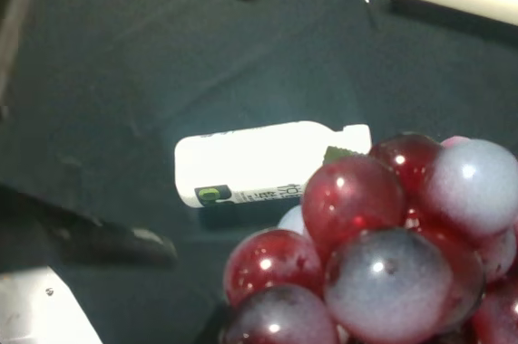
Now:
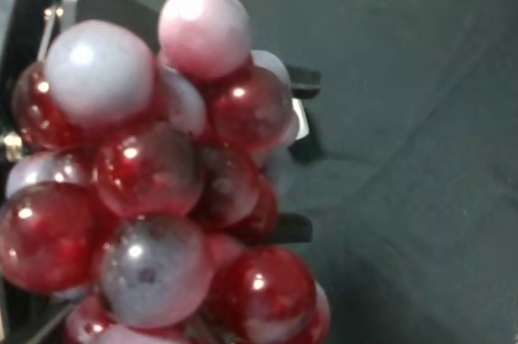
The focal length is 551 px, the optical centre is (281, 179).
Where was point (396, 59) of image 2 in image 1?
[470, 116]
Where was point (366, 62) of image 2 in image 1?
[439, 115]
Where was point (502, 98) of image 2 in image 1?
out of view
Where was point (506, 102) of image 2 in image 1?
out of view
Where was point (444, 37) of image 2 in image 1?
out of view
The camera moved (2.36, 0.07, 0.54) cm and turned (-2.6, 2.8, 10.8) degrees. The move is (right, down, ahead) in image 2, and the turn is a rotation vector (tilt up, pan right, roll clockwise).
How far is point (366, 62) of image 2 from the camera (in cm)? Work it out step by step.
Match in image 1: (439, 115)
Lens distortion: small
Without the rotation = (439, 115) rotated by (2.6, -2.8, -10.8) degrees = (394, 65)
Shift in x = 394 - 366 = 28 px
Pixels from centre = 394 - 281 = 113 px
Depth = (focal length × move right - pixels from centre × move ahead) / shift = (551 × 2.36 - 113 × 0.54) / 28 = (1300.36 - 61.02) / 28 = 1239.34 / 28 = 44.3 cm
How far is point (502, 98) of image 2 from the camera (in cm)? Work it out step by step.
Match in image 1: out of view, so can't triangulate
Depth ≈ 42.6 cm
